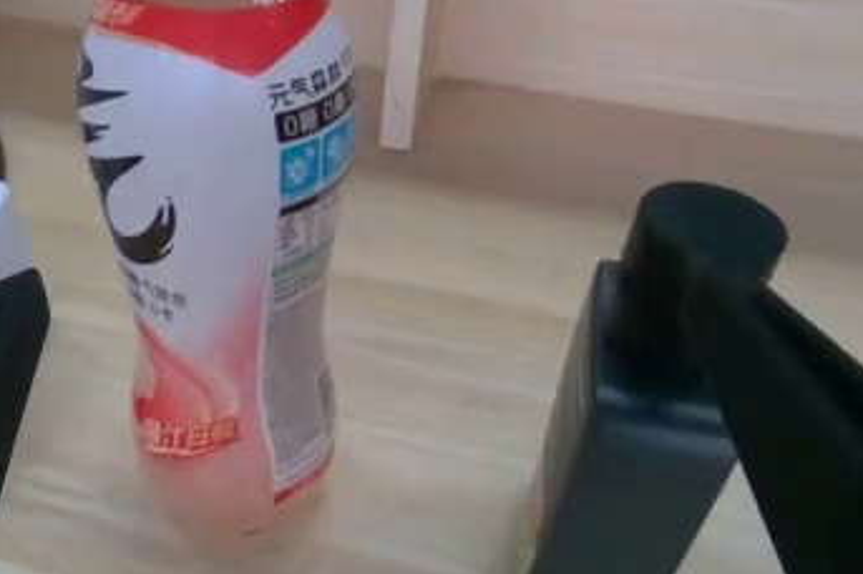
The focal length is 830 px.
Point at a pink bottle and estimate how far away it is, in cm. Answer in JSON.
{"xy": [215, 227], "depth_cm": 18.6}
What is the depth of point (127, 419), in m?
0.33
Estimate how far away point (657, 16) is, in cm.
47.3
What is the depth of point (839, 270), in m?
0.39
